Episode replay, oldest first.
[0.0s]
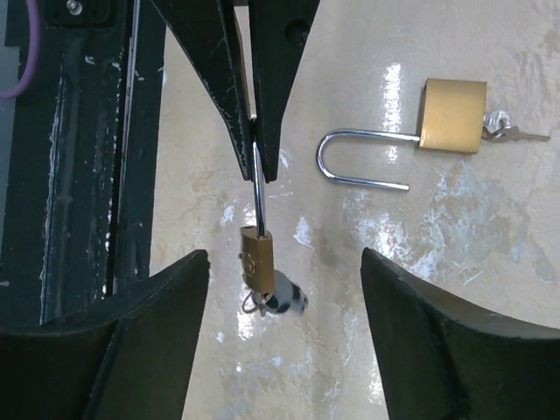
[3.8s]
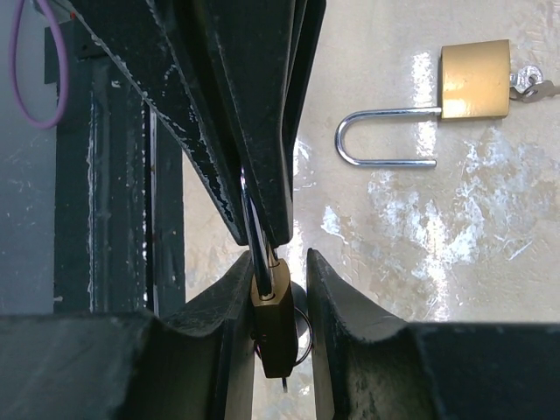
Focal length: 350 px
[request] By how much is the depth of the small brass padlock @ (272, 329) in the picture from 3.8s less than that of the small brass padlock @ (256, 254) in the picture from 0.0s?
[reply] 4.5 centimeters.
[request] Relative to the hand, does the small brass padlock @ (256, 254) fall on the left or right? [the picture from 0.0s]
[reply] Left.
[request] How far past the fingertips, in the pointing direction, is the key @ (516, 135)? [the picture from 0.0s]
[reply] About 13.8 centimeters.
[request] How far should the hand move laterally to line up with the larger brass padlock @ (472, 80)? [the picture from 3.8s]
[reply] 13.6 centimeters right.
